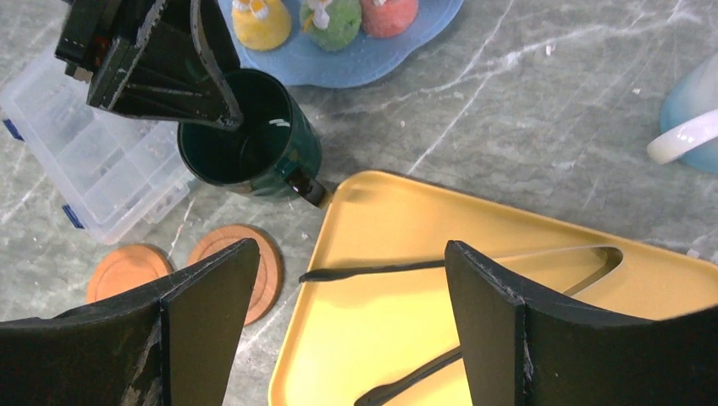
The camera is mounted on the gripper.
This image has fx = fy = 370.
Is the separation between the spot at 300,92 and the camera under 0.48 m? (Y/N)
Y
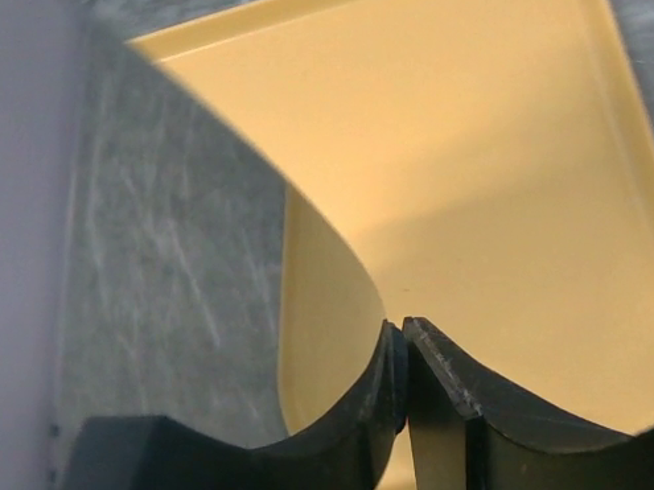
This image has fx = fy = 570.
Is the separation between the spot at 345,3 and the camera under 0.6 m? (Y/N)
Y
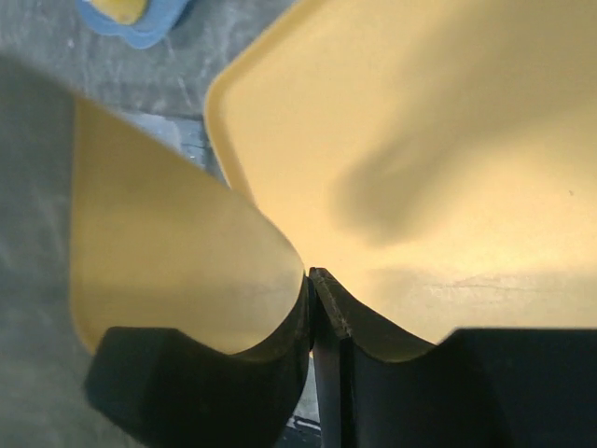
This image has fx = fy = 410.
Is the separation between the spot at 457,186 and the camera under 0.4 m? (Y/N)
Y
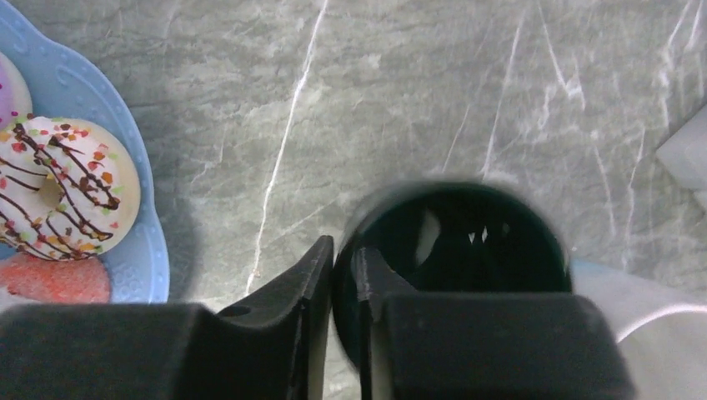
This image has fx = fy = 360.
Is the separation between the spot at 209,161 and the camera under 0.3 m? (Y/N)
Y
